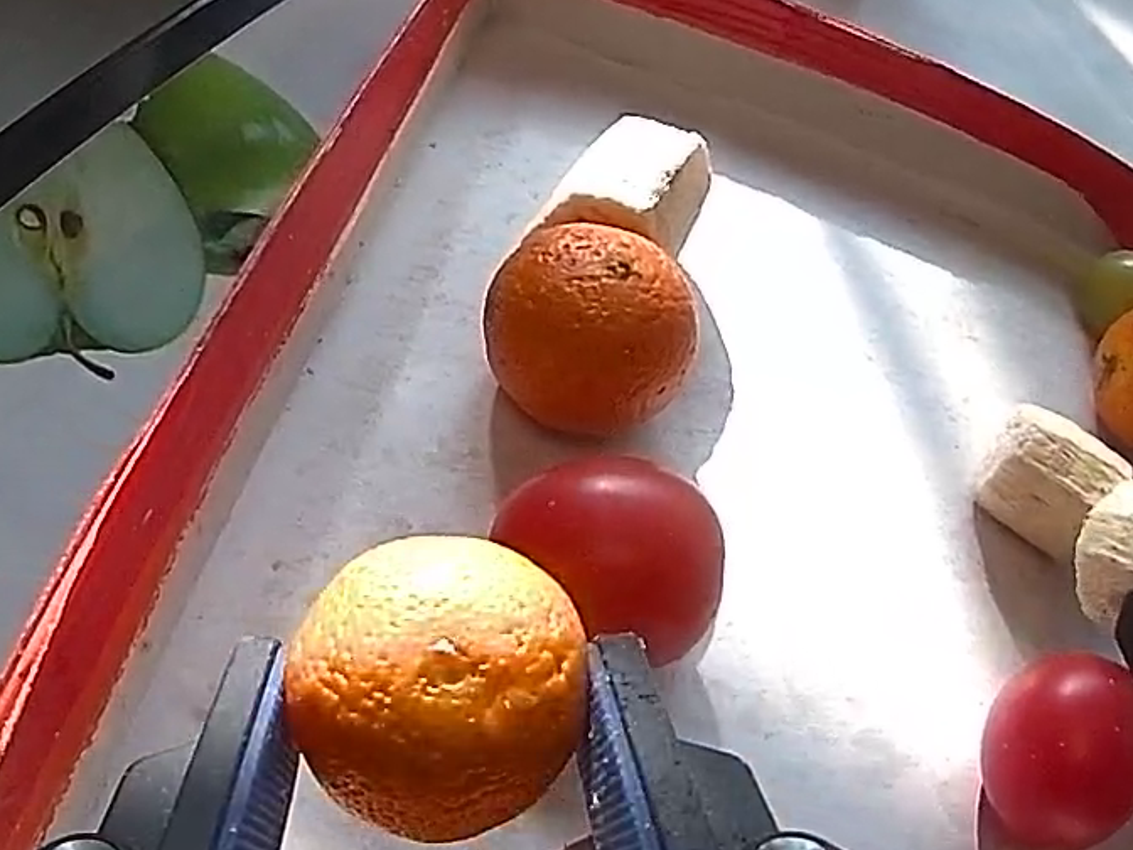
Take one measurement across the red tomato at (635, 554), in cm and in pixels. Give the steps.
Actual span ≈ 3.4 cm
Edges: (549, 467), (712, 631)
Span in pixels = √((712 − 549)² + (631 − 467)²) = 231 px
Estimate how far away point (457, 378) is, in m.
0.18
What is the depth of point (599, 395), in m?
0.17
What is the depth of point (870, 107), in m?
0.25
